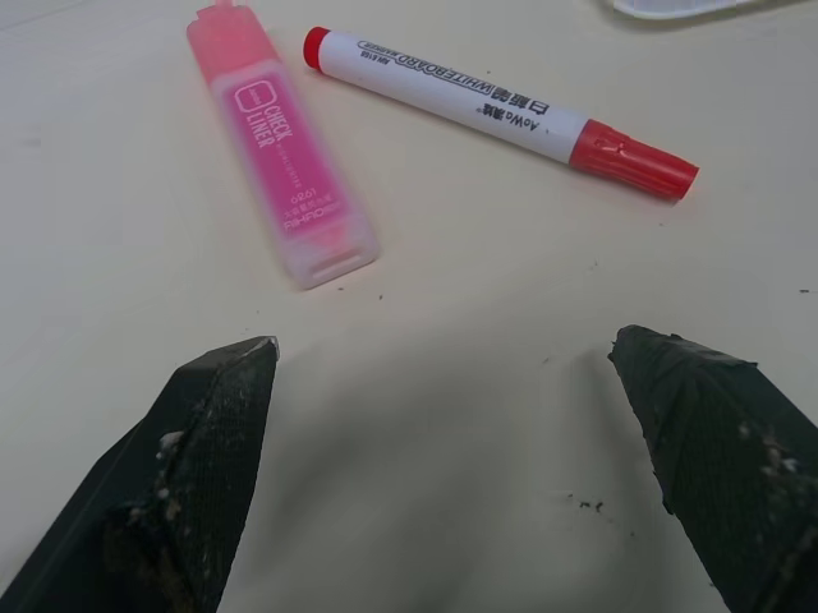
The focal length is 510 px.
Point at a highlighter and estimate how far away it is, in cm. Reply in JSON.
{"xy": [283, 193], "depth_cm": 13.2}
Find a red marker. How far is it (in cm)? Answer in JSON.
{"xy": [497, 111], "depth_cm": 14.4}
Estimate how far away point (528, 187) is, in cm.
14.6
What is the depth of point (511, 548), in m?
0.106
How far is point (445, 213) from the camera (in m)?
0.143
